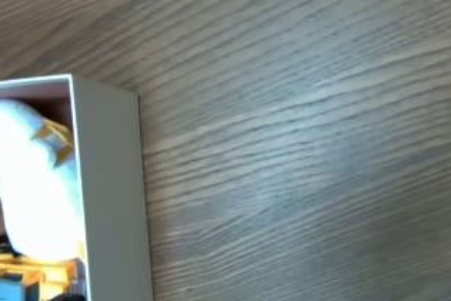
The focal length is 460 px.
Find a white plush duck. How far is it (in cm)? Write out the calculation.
Location: (26, 141)
Endpoints: (10, 100), (65, 259)
Apparent size = √((65 - 10)² + (259 - 100)²) = 168 px
Physical size ≈ 11.6 cm
Depth = focal length · physical size / apparent size = 460 · 11.6 / 168 = 31.8 cm
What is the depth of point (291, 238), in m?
0.35
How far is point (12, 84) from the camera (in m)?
0.28
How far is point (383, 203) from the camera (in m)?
0.34
